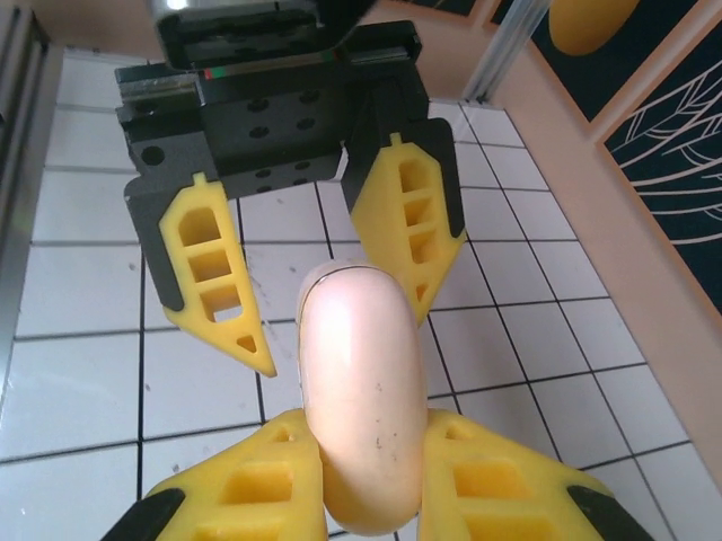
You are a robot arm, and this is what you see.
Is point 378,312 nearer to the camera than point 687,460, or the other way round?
Point 378,312.

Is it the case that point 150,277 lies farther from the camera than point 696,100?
No.

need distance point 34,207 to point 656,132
72.5 cm.

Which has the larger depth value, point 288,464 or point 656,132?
Point 656,132.

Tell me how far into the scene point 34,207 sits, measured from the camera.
44.2 cm.

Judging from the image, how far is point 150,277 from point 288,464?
41.9 cm.

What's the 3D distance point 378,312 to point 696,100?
62.9 cm.

